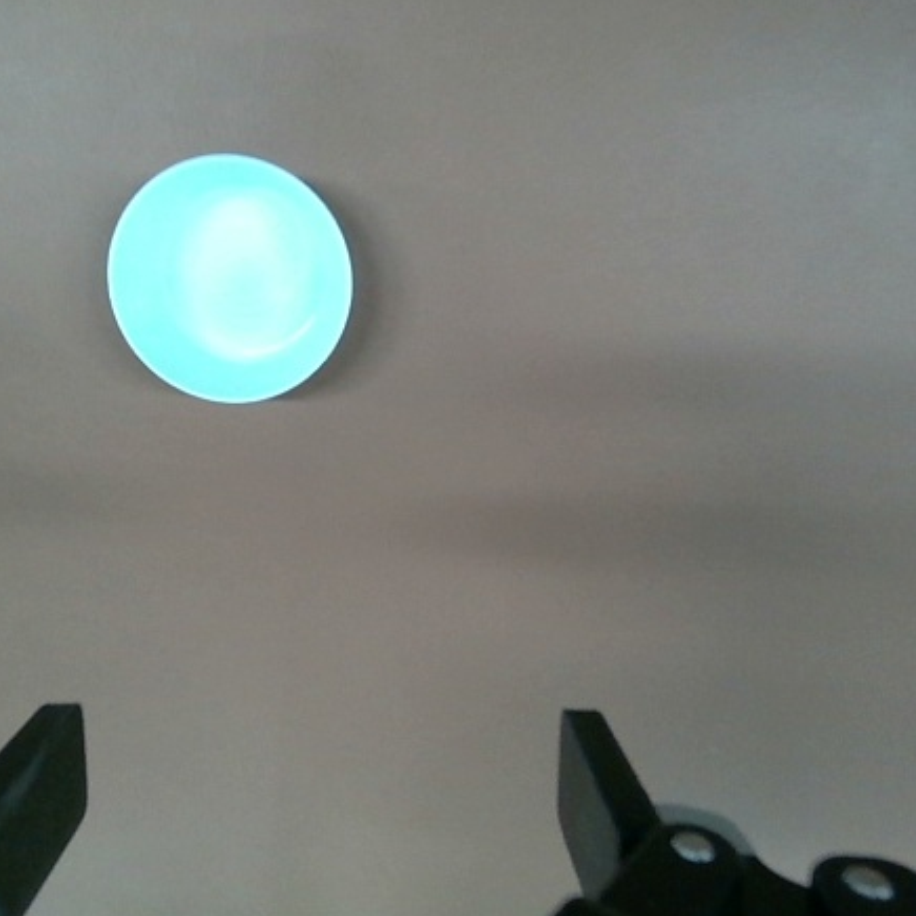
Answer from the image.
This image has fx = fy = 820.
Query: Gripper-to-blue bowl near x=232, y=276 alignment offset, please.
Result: 0.067 metres to the left; 0.110 metres up
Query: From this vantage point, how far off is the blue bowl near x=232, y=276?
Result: 0.430 metres
